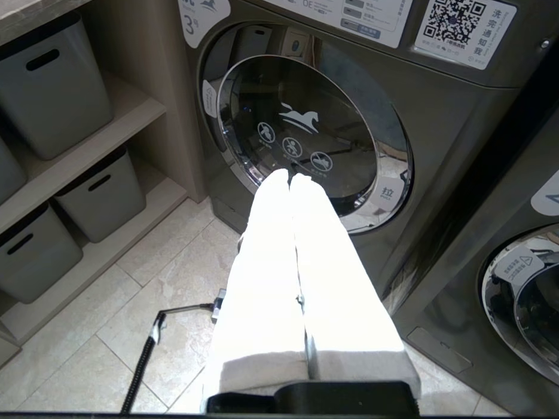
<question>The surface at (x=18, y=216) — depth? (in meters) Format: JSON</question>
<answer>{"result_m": 0.899}</answer>
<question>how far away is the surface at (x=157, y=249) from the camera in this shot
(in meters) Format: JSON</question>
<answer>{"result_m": 1.370}</answer>
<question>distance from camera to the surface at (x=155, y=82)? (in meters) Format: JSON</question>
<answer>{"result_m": 1.062}</answer>
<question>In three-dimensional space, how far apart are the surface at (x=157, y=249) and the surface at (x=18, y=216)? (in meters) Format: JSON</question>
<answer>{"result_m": 0.524}</answer>
